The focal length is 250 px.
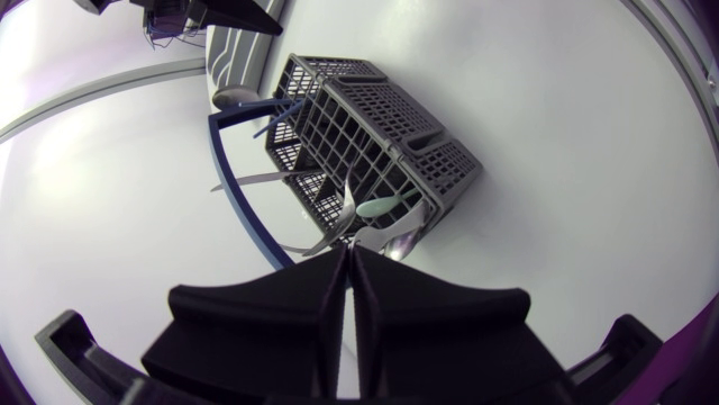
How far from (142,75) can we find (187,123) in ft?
1.031

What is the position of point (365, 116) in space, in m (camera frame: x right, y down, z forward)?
(0.014, -0.055, 0.203)

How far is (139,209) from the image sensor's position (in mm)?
620

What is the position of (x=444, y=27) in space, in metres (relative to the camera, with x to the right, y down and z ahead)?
(0.106, -0.172, 0.230)

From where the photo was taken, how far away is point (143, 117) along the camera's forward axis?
2.721 ft

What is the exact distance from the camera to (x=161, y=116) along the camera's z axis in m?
0.881

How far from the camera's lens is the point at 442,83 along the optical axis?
10.12 inches

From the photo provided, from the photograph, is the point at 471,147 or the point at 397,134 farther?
the point at 471,147

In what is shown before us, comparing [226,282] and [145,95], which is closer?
[226,282]

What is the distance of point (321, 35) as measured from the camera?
359mm

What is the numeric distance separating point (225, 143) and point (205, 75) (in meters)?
0.682

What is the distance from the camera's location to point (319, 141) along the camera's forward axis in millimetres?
254

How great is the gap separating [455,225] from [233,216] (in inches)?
27.67

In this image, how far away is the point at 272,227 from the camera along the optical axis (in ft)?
2.310

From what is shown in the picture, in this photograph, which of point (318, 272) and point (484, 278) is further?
point (484, 278)

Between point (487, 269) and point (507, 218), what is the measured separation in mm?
77

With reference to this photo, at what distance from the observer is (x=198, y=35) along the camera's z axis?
1198 millimetres

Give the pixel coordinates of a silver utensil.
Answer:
(336, 232)
